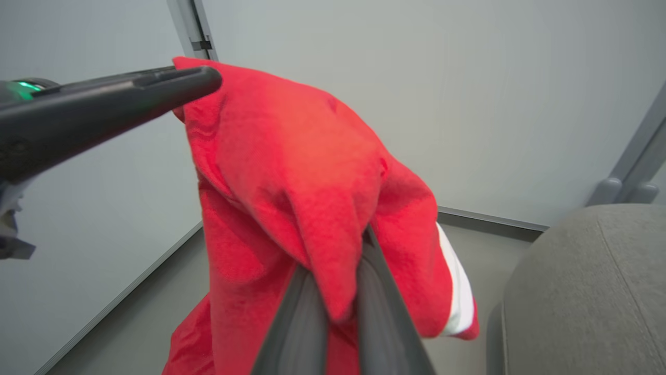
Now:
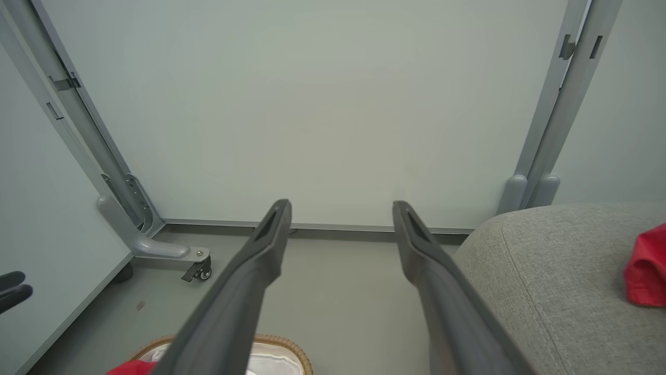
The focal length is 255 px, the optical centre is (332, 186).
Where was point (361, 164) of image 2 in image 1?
[448, 145]
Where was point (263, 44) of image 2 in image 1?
[379, 22]
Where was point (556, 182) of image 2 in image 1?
[655, 191]
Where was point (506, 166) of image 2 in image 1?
[599, 166]
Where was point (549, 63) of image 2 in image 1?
out of view
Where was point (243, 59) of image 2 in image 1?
[358, 35]
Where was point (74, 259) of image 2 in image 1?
[193, 190]
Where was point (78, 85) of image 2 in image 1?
[210, 47]
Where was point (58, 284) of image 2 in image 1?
[180, 208]
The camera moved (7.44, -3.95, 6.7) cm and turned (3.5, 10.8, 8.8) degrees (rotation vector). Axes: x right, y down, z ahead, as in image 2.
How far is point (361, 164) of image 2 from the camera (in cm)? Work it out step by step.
In image 1: (448, 145)
Lens distortion: small
Corrected for the turn = (448, 145) rotated by (-3.5, -10.8, -8.8) degrees = (388, 150)
Disparity in x = 388 - 361 = 27 px
Pixels from centre = 388 - 332 = 56 px
Depth = (focal length * move right - pixels from centre * move ahead) / disparity = (255 * 7.44 - 56 * 6.7) / 27 = (1897.2 - 375.2) / 27 = 1522 / 27 = 56.4 cm
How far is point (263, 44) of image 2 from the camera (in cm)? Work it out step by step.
In image 1: (379, 22)
Lens distortion: small
Corrected for the turn = (379, 22) rotated by (-3.5, -10.8, -8.8) degrees = (307, 43)
Disparity in x = 307 - 263 = 44 px
Pixels from centre = 307 - 332 = -25 px
Depth = (focal length * move right - pixels from centre * move ahead) / disparity = (255 * 7.44 - (-25) * 6.7) / 44 = (1897.2 - (-167.5)) / 44 = 2064.7 / 44 = 46.9 cm
